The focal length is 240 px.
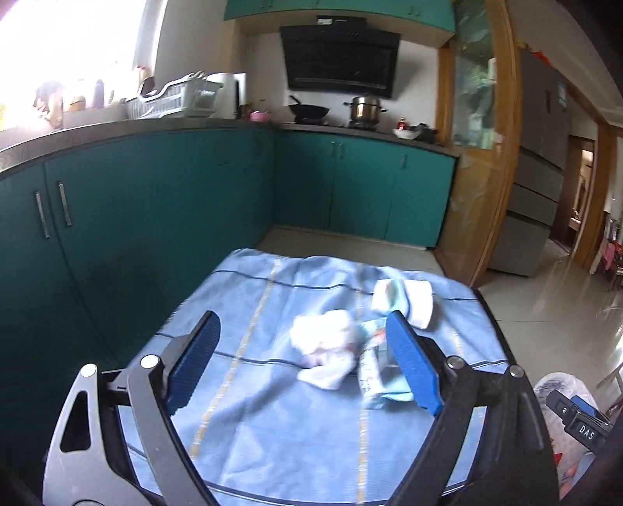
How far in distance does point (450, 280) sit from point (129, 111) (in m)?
1.363

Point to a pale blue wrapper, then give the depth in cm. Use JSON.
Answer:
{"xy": [376, 374], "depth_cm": 21.0}

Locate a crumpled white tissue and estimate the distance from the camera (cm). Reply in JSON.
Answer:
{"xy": [325, 348], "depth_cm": 23.8}

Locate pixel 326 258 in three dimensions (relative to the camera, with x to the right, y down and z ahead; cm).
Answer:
(5.0, 1.6, 48.0)

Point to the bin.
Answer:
(553,385)

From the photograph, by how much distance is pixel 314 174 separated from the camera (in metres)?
1.614

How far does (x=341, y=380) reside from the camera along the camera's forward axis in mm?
230

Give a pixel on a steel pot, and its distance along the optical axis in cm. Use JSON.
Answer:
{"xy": [364, 111], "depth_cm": 152.1}

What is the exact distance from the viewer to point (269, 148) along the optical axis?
146.3cm

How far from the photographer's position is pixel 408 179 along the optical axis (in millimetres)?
1491

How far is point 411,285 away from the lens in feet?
1.153

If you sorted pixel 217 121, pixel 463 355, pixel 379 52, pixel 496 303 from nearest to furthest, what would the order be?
pixel 463 355
pixel 217 121
pixel 496 303
pixel 379 52

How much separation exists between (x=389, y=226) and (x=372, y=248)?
0.209 metres

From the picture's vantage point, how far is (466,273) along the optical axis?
3.802ft

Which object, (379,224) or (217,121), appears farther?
(379,224)

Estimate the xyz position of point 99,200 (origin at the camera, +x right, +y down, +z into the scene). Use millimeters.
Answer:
(-467, -116, 397)

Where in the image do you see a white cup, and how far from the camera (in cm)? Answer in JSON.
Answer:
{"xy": [419, 304], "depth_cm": 32.6}

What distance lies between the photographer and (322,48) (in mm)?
1351

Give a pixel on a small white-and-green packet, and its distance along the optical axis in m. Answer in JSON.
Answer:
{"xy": [388, 298], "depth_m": 0.337}

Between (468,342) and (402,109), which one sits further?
(402,109)

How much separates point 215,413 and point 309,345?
12.8 centimetres

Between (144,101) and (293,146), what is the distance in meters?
1.053

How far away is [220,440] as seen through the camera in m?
0.167
